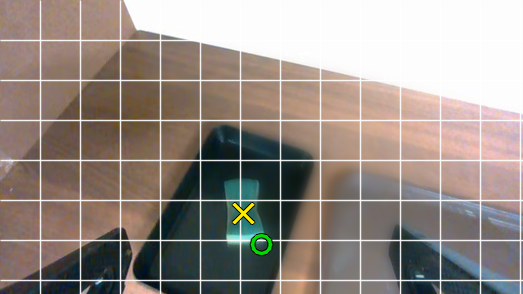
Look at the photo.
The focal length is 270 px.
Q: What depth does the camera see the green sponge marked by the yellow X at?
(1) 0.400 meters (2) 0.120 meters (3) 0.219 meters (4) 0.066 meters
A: 1
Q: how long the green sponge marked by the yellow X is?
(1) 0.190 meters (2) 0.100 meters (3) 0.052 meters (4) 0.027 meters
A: 2
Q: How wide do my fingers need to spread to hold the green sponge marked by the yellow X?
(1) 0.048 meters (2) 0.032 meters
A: 1
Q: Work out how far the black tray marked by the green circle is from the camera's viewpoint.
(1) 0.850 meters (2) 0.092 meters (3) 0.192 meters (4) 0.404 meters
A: 4
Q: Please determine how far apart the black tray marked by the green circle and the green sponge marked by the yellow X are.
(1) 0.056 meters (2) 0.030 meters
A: 1
